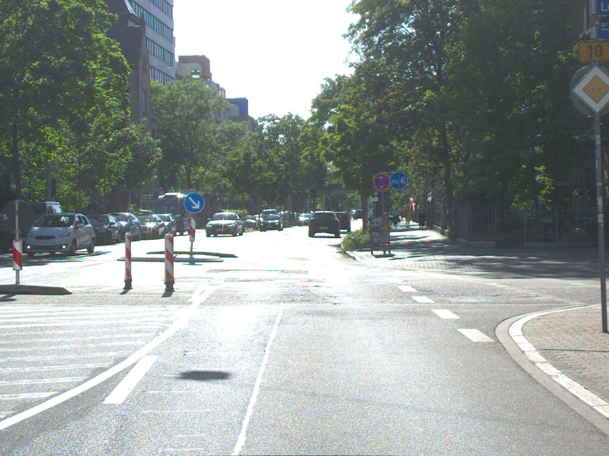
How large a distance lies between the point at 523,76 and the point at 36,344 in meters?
35.1

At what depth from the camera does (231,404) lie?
9936 millimetres

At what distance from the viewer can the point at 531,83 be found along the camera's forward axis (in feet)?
151

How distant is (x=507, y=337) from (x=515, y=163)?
30.2m

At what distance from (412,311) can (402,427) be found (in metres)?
9.62

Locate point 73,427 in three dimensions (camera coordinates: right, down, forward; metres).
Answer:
(-1.55, 1.33, 8.76)

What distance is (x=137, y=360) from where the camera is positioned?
1257 centimetres

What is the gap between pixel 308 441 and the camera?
831cm

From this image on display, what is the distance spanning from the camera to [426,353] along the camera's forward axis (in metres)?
13.4

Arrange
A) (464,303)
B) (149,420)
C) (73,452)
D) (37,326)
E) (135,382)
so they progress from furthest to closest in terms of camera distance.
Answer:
1. (464,303)
2. (37,326)
3. (135,382)
4. (149,420)
5. (73,452)

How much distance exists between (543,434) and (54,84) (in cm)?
4236

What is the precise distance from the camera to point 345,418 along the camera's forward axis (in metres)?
9.33

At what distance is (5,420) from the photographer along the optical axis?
359 inches

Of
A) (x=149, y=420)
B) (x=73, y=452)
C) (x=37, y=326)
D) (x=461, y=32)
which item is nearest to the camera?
(x=73, y=452)

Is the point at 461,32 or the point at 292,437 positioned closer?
the point at 292,437

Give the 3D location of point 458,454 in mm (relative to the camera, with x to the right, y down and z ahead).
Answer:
(962, 1404, 8145)

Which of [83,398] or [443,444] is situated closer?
[443,444]

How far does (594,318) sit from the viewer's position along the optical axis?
17.2 meters

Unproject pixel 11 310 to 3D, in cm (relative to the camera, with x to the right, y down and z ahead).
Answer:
(-415, 115, 1841)

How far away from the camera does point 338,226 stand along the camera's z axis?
75.6 m

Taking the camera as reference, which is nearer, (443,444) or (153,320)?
(443,444)

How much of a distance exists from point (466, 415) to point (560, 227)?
40794 mm

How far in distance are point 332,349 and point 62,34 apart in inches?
1432
